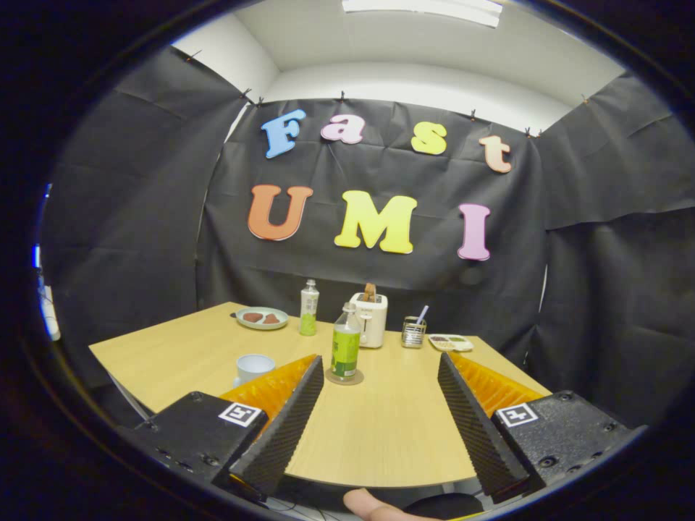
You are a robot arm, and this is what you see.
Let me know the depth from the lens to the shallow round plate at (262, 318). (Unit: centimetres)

Approximately 82.5 cm.

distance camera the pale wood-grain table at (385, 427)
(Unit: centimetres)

Approximately 30.3 cm.

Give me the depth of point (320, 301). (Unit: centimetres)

Approximately 101.2 cm.

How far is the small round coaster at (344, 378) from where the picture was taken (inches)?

Approximately 19.1 in.

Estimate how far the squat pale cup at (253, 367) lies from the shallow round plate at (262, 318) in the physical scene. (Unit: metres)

Approximately 0.472 m.

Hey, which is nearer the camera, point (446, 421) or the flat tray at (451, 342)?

Point (446, 421).

